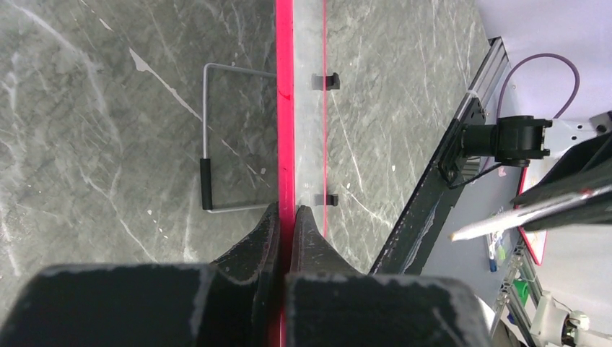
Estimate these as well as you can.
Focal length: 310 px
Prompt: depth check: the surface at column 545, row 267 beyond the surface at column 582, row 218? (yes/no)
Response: Yes.

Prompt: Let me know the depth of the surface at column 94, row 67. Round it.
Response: Roughly 0.26 m.

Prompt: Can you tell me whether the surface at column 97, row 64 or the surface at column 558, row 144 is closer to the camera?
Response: I'd say the surface at column 97, row 64.

